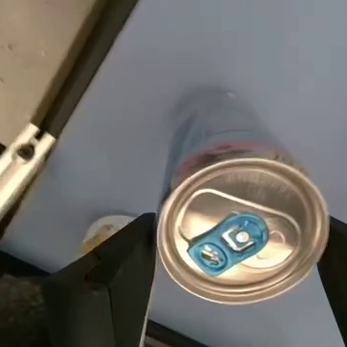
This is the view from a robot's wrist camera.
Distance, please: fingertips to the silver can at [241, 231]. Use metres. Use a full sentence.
Distance from the claw tips to the silver can at [241, 231] is estimated at 0.020 metres.
